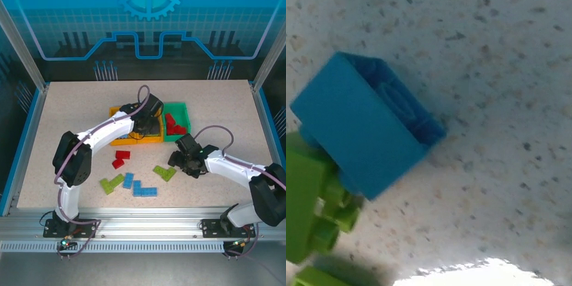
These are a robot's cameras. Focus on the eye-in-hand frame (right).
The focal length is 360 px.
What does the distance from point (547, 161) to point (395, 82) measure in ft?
0.165

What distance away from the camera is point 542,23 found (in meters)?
0.103

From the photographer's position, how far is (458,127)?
11.2cm

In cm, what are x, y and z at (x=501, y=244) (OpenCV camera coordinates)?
(2.3, 3.2, 11.4)

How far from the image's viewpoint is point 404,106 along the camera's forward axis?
10.1cm

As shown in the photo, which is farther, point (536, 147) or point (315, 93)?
point (536, 147)

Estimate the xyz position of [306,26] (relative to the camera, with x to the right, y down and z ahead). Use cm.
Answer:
(-4.0, -3.8, 11.6)

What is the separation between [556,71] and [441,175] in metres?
0.044

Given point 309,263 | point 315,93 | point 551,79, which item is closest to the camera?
point 315,93

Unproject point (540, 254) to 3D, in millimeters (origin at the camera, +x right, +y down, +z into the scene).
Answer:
(34, 34, 113)

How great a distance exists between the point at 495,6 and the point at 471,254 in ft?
0.246

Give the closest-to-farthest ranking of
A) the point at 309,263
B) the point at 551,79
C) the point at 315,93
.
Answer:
the point at 315,93 → the point at 551,79 → the point at 309,263

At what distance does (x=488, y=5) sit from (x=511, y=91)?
0.025 metres

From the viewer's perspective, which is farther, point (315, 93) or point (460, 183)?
point (460, 183)

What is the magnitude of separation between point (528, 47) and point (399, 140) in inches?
1.88

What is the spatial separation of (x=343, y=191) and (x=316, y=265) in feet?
0.176

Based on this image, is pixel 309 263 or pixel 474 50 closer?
pixel 474 50

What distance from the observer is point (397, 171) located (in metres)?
0.084

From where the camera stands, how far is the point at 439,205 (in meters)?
0.116

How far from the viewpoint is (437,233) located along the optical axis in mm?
118

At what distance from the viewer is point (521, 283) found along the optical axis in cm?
11.5

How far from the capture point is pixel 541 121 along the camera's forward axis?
4.22 inches

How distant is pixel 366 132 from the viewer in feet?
0.275
